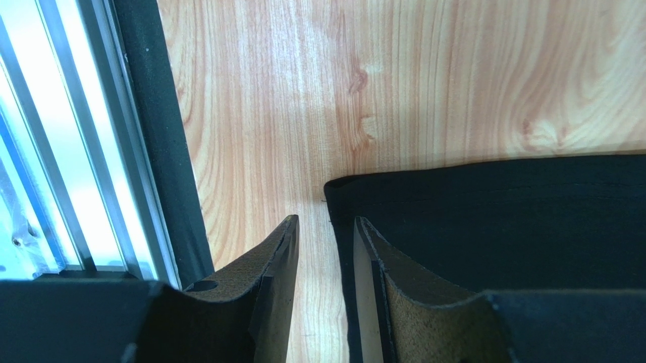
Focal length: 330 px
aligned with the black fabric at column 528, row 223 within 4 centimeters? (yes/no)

No.

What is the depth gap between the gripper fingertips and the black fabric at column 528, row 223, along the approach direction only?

The remaining forward travel before the fingers are even with the black fabric at column 528, row 223 is 0.5 centimeters.

